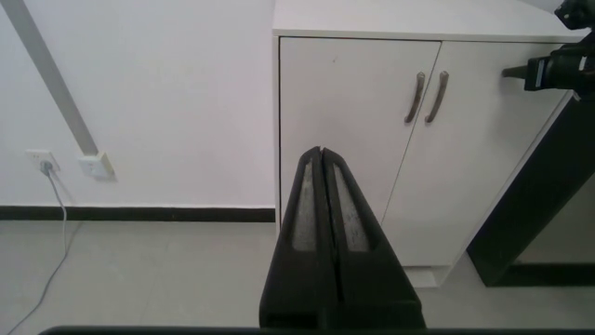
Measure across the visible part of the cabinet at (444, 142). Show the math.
Actual size: about 49.8 cm
Edge pixels: (278, 142), (536, 142)
Apparent size = 536 - 278 = 258 px
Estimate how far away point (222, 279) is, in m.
0.966
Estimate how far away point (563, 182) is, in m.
0.691
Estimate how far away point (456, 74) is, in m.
0.489
